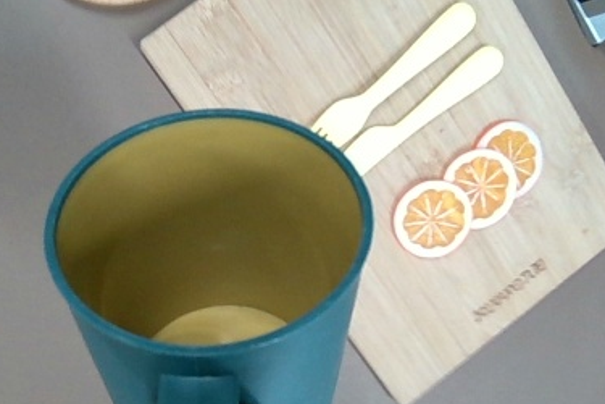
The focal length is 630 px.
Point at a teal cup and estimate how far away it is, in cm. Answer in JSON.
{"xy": [208, 238], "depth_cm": 21.6}
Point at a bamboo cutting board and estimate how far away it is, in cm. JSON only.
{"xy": [308, 25], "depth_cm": 42.5}
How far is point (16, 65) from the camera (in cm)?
41.1
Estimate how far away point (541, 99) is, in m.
0.463
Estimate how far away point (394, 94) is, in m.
0.441
